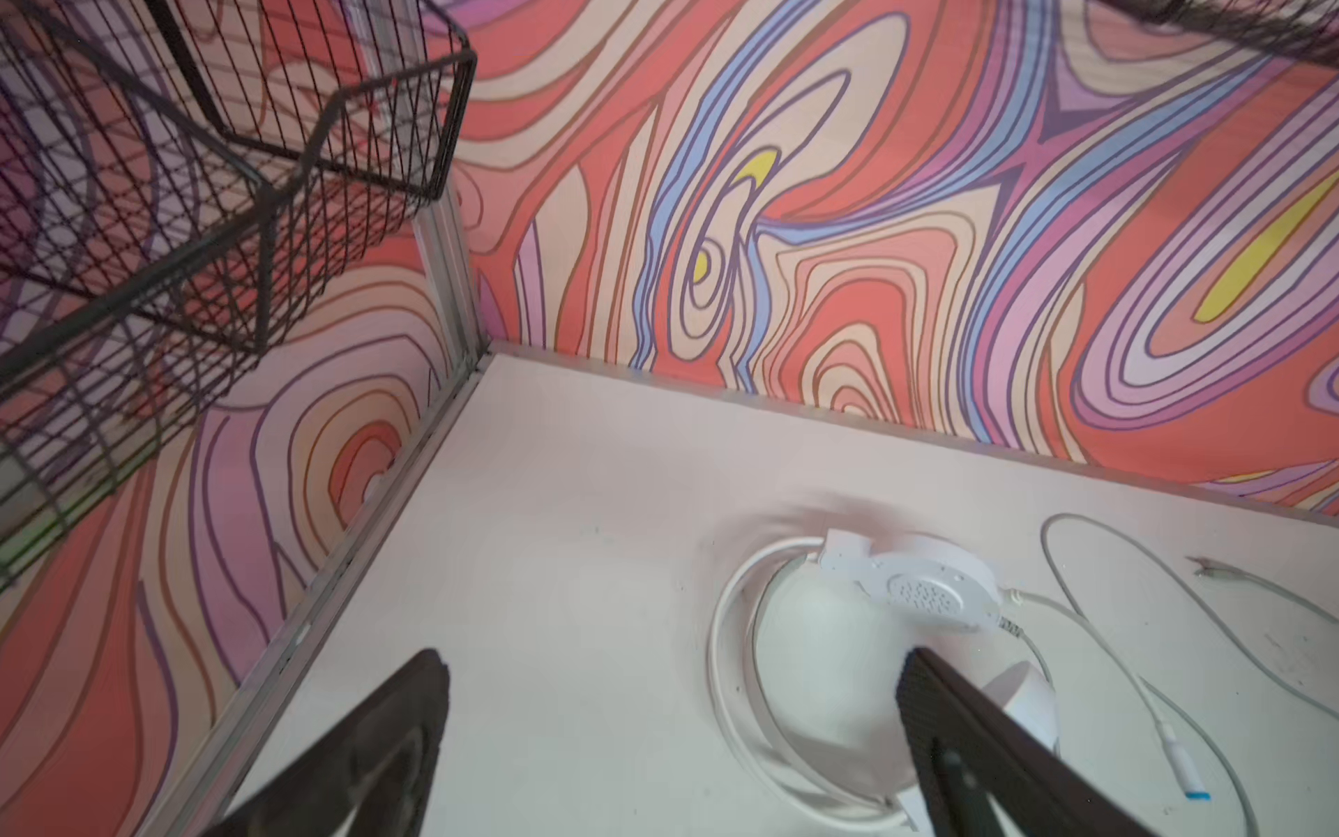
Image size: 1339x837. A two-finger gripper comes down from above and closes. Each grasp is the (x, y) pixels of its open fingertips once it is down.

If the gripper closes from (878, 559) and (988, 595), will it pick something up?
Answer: No

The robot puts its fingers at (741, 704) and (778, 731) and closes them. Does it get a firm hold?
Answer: No

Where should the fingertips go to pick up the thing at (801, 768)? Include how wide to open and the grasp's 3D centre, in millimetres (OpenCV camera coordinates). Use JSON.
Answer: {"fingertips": [[792, 523], [838, 599]], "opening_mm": 68, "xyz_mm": [121, 119, 401]}

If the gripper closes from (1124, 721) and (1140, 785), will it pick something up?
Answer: No

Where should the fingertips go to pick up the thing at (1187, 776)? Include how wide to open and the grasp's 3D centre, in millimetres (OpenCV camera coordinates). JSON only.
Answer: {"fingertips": [[1103, 739], [1161, 765]], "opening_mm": 30, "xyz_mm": [259, 180, 264]}

